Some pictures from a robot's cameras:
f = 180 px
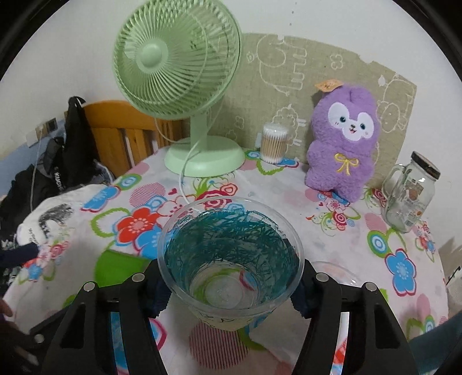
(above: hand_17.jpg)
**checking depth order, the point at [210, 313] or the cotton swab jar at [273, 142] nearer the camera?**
point at [210, 313]

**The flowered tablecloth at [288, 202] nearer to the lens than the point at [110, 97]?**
yep

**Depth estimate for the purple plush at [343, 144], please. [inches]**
9.5

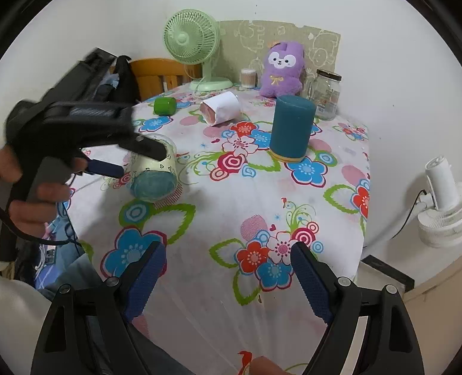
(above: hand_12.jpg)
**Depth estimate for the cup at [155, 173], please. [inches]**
7.9

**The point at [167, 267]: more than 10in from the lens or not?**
nope

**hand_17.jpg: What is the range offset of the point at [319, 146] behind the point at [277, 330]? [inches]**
5.9

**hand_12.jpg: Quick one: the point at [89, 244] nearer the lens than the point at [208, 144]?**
yep

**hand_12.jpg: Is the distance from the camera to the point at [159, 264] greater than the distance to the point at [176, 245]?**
nope

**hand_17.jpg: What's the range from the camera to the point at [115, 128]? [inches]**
21.3

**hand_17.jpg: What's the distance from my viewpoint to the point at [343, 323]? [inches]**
4.8

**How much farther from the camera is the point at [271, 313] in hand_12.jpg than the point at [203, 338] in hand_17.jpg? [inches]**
1.0

